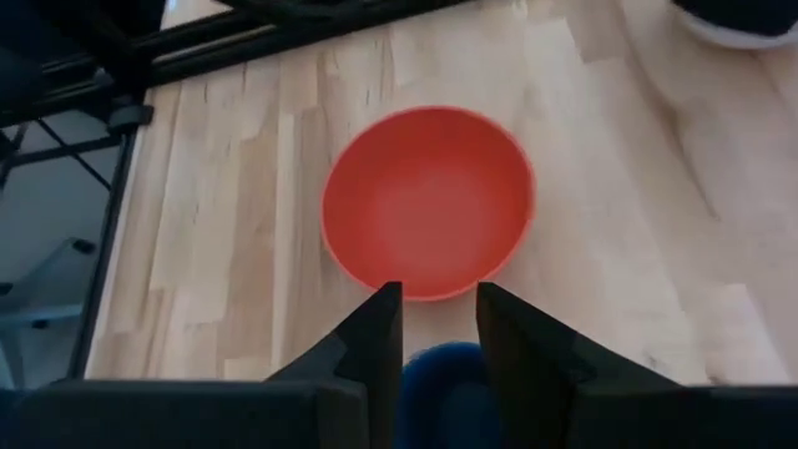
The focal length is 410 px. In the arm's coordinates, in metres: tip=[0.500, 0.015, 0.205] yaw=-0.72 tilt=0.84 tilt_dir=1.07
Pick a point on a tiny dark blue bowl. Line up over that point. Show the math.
Tiny dark blue bowl: at (450, 361)
Spot straight below the gripper: (485, 376)
Error right in the picture ~ -0.013 m
Error up in the picture ~ -0.001 m
Picture right, in the arm's axes = (cos(yaw), sin(yaw)) = (cos(-0.72), sin(-0.72)) = (0.752, -0.659)
Picture up, in the arm's axes = (-sin(yaw), cos(yaw)) = (0.659, 0.752)
Move = error right * picture right + error up * picture up = -0.013 * (0.752, -0.659) + (-0.001) * (0.659, 0.752) = (-0.010, 0.008) m
New position = tip + move = (0.500, 0.015) + (-0.010, 0.008) = (0.490, 0.023) m
Distance to move = sqrt((-0.010)**2 + 0.008**2) = 0.013 m
Lined up before the move (within 0.02 m)? 0.013 < 0.02, so yes
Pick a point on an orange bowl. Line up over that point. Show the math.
Orange bowl: at (428, 200)
Spot straight below the gripper: (485, 376)
Error right in the picture ~ -0.033 m
Error up in the picture ~ 0.140 m
Picture right, in the arm's axes = (cos(yaw), sin(yaw)) = (cos(-0.72), sin(-0.72)) = (0.752, -0.659)
Picture up, in the arm's axes = (-sin(yaw), cos(yaw)) = (0.659, 0.752)
Move = error right * picture right + error up * picture up = -0.033 * (0.752, -0.659) + 0.140 * (0.659, 0.752) = (0.067, 0.127) m
New position = tip + move = (0.500, 0.015) + (0.067, 0.127) = (0.567, 0.142) m
Distance to move = sqrt(0.067**2 + 0.127**2) = 0.144 m
Lined up before the move (within 0.02 m)? 0.144 >= 0.02, so no
